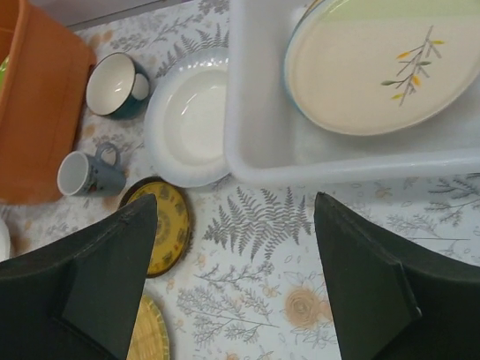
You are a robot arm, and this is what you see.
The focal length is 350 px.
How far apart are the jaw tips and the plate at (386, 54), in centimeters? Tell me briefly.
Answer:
The gap from the gripper tips to the plate at (386, 54) is around 30.3 cm.
